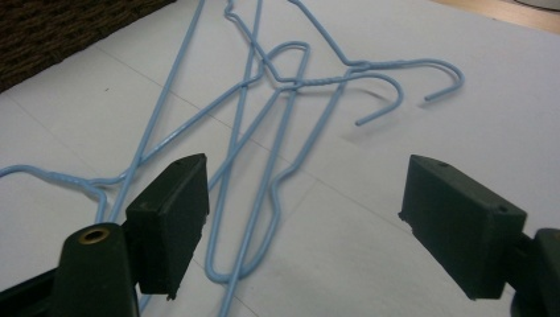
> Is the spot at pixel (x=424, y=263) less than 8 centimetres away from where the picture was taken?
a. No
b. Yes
a.
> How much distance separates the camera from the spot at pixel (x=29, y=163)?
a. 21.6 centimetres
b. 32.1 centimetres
a.
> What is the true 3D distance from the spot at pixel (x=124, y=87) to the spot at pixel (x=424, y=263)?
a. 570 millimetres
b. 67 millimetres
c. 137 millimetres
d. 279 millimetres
d.
